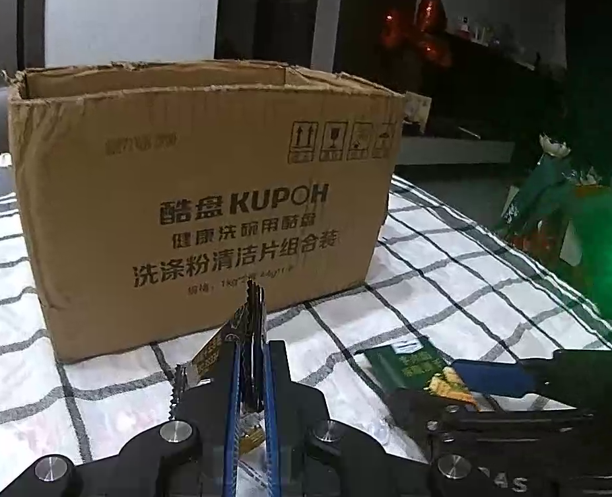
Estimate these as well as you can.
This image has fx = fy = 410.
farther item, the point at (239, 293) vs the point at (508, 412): The point at (239, 293).
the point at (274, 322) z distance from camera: 11 inches.
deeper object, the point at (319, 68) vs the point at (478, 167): The point at (478, 167).
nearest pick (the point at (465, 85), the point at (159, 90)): The point at (159, 90).
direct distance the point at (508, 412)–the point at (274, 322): 7 inches.
